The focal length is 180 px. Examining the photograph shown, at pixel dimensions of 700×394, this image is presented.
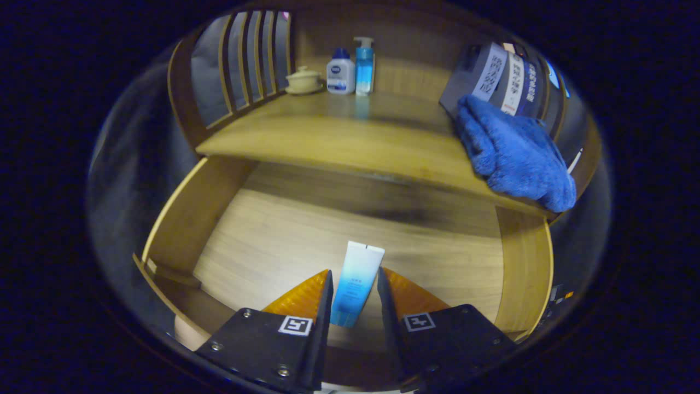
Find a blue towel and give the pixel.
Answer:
(511, 153)

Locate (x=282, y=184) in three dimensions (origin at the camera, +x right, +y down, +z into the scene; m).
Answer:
(-0.123, -0.038, 0.285)

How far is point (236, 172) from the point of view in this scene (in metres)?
0.263

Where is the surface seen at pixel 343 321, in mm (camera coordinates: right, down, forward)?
(-12, 146, 154)

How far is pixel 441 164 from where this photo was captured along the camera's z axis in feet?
0.539

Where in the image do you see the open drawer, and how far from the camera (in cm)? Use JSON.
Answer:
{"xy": [263, 240], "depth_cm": 22.5}

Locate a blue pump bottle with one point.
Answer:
[365, 66]

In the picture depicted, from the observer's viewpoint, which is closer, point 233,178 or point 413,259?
point 413,259

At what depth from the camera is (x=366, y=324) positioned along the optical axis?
16.3 cm

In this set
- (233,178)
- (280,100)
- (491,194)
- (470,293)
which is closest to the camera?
(491,194)

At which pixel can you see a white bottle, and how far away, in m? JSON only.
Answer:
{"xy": [340, 72], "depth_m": 0.266}

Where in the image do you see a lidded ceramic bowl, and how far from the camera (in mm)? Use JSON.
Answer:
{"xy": [303, 80], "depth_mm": 279}

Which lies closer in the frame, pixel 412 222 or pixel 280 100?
pixel 412 222

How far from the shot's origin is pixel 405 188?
0.285m

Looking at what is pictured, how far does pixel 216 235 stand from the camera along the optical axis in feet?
0.724

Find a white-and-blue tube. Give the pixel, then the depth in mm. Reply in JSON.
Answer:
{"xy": [355, 282], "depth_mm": 157}

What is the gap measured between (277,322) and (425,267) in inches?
7.82

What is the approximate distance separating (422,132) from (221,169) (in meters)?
0.310

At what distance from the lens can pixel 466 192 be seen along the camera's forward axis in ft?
0.476

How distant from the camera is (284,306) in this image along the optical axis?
83 millimetres

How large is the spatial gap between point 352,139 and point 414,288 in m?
0.174

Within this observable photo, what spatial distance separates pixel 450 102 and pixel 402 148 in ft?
0.866

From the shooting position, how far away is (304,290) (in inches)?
4.18
